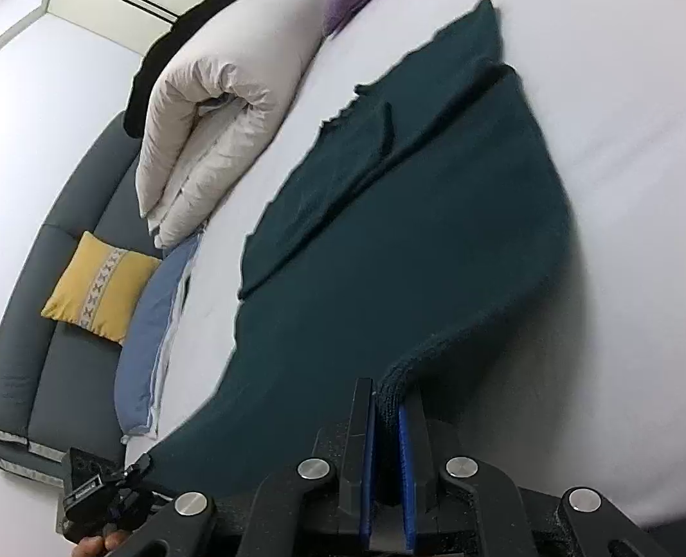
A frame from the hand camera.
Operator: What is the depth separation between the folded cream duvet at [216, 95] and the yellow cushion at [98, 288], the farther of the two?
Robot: 404 mm.
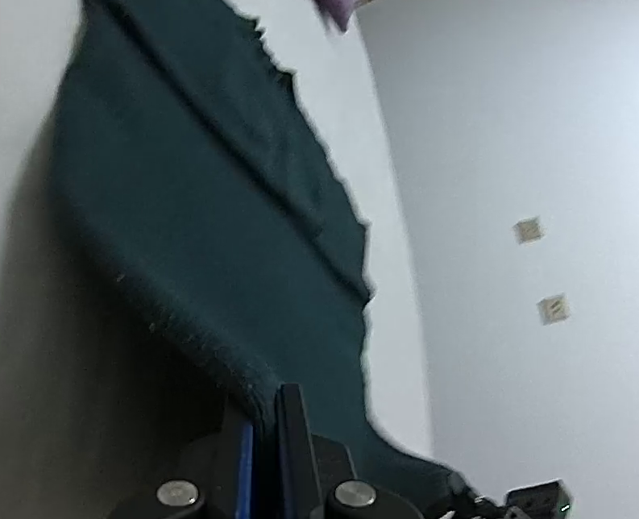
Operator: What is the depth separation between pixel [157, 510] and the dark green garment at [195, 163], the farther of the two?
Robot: 243 mm.
